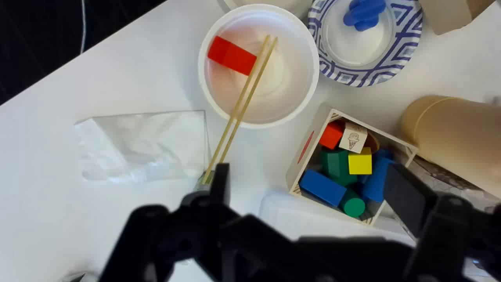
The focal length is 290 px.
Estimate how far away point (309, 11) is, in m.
0.38
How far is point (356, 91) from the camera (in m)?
0.43
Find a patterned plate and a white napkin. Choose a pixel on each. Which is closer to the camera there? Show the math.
Patterned plate: pixel (368, 75), depth ≈ 40.1 cm
White napkin: pixel (143, 147), depth ≈ 45.9 cm
Comparison: 40.1 < 45.9
Closer to the camera: patterned plate
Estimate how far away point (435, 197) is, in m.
0.12
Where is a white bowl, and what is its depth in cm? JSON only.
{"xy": [255, 20], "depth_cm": 37.5}
